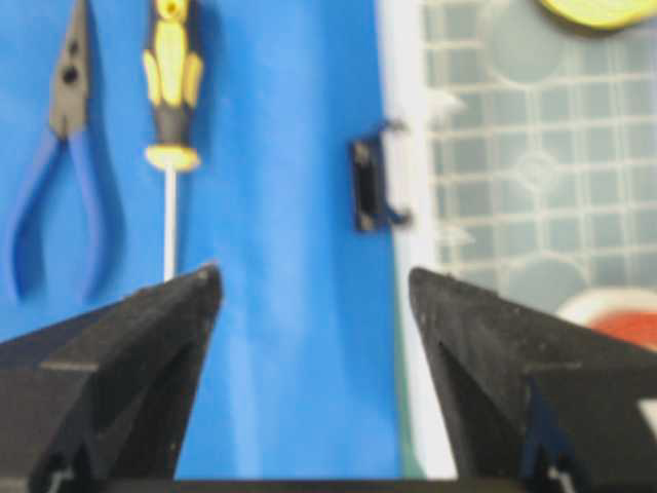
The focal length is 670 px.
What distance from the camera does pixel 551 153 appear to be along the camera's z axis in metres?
0.356

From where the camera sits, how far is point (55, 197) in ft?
1.105

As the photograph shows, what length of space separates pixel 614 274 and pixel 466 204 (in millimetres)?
89

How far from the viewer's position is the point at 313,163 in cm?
34.6

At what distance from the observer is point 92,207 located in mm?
328

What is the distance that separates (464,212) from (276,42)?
0.432ft

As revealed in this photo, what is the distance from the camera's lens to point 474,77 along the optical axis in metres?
0.354

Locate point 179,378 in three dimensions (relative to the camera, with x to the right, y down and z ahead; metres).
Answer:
(-0.028, 0.024, 0.130)

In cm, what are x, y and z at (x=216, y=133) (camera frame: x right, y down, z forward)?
(-5.6, -6.3, 34.3)

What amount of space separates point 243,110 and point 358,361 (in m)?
0.143

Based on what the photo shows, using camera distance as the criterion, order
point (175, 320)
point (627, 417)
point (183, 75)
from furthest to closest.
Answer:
point (183, 75)
point (175, 320)
point (627, 417)

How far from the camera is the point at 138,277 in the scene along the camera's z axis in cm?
34.1

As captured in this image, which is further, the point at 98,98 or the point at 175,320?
the point at 98,98

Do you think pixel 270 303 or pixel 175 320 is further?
pixel 270 303

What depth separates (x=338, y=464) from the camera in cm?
34.8

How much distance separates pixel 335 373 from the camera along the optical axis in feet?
1.142

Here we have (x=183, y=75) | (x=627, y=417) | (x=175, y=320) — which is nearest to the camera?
(x=627, y=417)

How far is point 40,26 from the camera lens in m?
0.332

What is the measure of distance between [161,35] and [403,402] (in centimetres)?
21.8

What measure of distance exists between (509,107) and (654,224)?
10.1cm

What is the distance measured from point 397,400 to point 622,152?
17.9 cm

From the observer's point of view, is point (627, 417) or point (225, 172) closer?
point (627, 417)

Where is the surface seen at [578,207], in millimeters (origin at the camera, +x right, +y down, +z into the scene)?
(136, -26, 357)
